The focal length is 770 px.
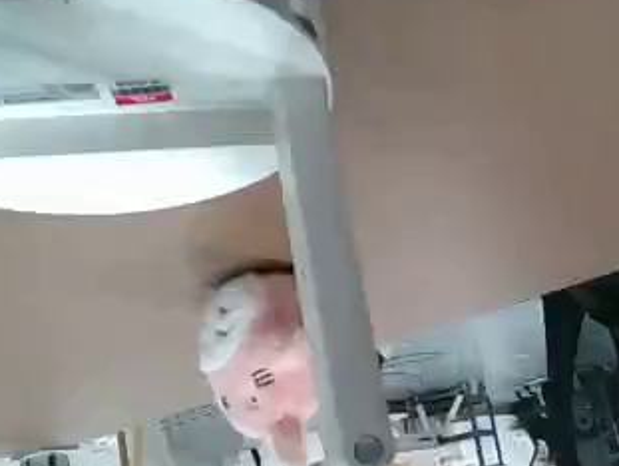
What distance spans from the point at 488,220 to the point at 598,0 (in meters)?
0.19

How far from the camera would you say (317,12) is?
18.9 centimetres

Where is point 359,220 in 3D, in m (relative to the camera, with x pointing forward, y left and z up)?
(0.390, -0.026, 0.006)

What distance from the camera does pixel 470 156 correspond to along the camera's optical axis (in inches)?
13.27

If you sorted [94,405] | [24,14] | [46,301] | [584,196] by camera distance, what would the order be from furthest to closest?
[94,405] > [46,301] > [584,196] > [24,14]

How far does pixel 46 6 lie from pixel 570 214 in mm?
336

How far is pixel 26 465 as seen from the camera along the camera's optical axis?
0.98 m

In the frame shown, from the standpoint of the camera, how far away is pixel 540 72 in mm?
276

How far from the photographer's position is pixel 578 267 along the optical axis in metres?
0.54

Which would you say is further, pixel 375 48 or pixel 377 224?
pixel 377 224

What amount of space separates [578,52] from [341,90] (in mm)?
85

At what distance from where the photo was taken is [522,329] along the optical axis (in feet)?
14.28

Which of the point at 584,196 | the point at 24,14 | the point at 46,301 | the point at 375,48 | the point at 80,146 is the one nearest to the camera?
the point at 24,14

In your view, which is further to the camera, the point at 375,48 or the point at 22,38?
the point at 375,48

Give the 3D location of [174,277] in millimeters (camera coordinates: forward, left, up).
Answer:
(433, 72, -25)

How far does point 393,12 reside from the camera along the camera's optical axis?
0.23 m

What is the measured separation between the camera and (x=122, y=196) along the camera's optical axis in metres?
0.24

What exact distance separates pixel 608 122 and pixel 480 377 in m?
5.19

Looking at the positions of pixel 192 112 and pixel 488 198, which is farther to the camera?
pixel 488 198

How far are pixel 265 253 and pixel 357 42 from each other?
19.0 centimetres

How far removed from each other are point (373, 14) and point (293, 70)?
0.06m

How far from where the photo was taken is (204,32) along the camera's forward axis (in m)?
0.17

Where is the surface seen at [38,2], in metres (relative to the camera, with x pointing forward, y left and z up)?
(0.157, 0.051, 0.044)
